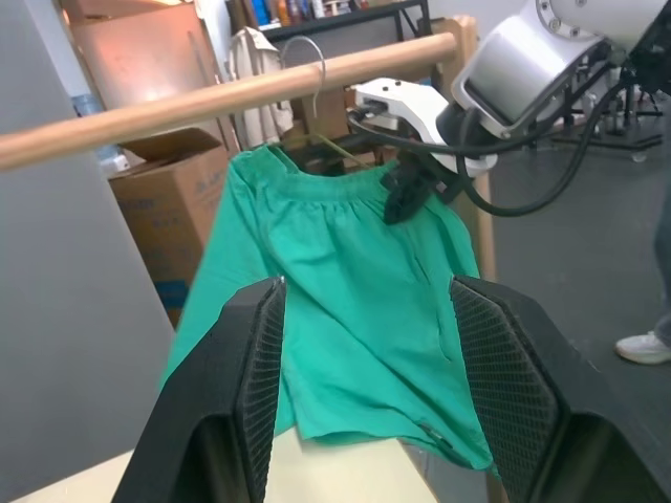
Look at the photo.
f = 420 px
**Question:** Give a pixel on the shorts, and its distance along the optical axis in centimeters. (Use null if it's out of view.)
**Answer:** x=346, y=305, 41 cm

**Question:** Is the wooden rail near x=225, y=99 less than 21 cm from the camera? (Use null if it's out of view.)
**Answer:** no

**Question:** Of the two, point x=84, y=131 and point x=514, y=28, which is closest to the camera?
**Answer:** point x=514, y=28

